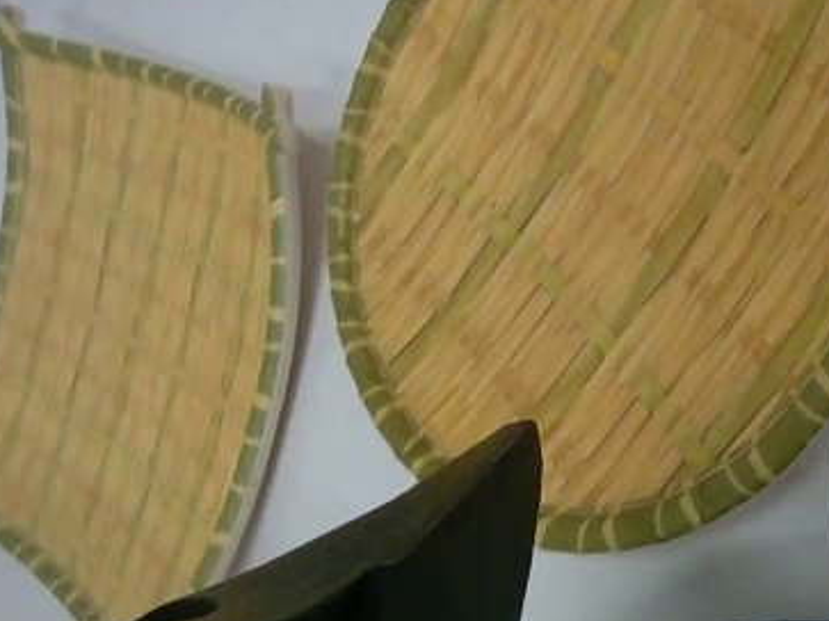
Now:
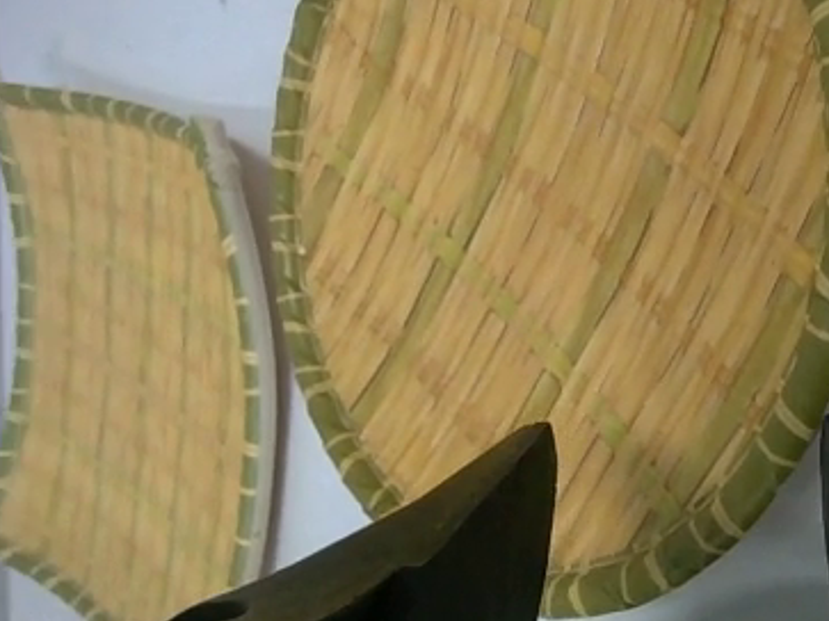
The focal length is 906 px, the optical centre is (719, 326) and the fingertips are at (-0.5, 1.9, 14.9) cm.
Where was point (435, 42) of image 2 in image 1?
[515, 50]
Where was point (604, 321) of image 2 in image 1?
[651, 302]
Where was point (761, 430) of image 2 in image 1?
[798, 393]
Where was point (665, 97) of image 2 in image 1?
[731, 120]
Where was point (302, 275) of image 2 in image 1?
[354, 240]
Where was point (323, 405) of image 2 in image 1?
[362, 358]
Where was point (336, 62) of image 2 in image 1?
[416, 56]
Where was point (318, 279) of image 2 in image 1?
[369, 245]
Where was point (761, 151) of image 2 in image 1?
[816, 171]
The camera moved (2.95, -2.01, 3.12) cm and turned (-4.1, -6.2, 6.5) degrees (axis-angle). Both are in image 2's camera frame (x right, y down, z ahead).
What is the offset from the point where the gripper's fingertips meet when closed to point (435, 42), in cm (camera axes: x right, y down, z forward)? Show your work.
Match in image 1: (515, 50)
Lens distortion: small
With the camera's turn undone = (515, 50) rotated by (4.1, 6.2, -6.5) degrees = (579, 4)
Shift in x = 579 − 435 = 144 px
Pixels from centre = 579 − 719 = -140 px
Depth = (focal length × move right − pixels from centre × move ahead) ÷ shift = (906 × 2.95 − (-140) × 3.12) ÷ 144 = (2672.7 − (-436.8)) ÷ 144 = 3109.5 ÷ 144 = 21.6 cm
Right of the camera = (x − centre x) × depth ÷ focal length = (435 − 719) × 21.6 ÷ 906 = -6.8 cm
Down from the camera = (y − centre y) × depth ÷ focal length = (42 − 326) × 21.6 ÷ 906 = -6.8 cm
From the fingertips = (right, down, depth) − fingertips = (-6.8, -6.8, 21.6) − (-0.5, 1.9, 14.9) = (-6.3, -8.7, 6.7) cm
Between the fingers? no
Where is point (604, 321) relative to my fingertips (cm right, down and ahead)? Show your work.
Match in image 1: (651, 302)
Lens distortion: small
With the camera's turn undone = (651, 302) rotated by (4.1, 6.2, -6.5) degrees = (743, 239)
Shift in x = 743 − 604 = 139 px
Pixels from centre = 743 − 719 = 24 px
Depth = (focal length × move right − pixels from centre × move ahead) ÷ shift = (906 × 2.95 − 24 × 3.12) ÷ 139 = (2672.7 − 74.88) ÷ 139 = 2597.82 ÷ 139 = 18.7 cm
Right of the camera = (x − centre x) × depth ÷ focal length = (604 − 719) × 18.7 ÷ 906 = -2.4 cm
Down from the camera = (y − centre y) × depth ÷ focal length = (321 − 326) × 18.7 ÷ 906 = -0.1 cm
From the fingertips = (right, down, depth) − fingertips = (-2.4, -0.1, 18.7) − (-0.5, 1.9, 14.9) = (-1.9, -2.0, 3.8) cm
Between the fingers? no
